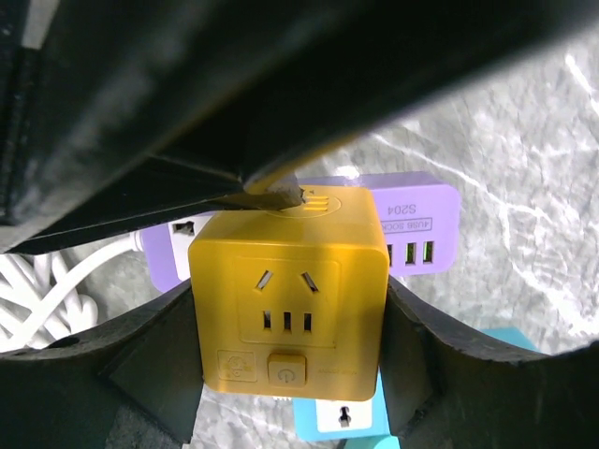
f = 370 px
If the wrist camera rolled 180 degrees about its lens axis, on which side of the purple power strip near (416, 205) would the yellow cube adapter appear, left or right? Answer: Right.
Measuring horizontal pixel position from the image's left edge, is the purple power strip farther from that edge than the yellow cube adapter? Answer: Yes.
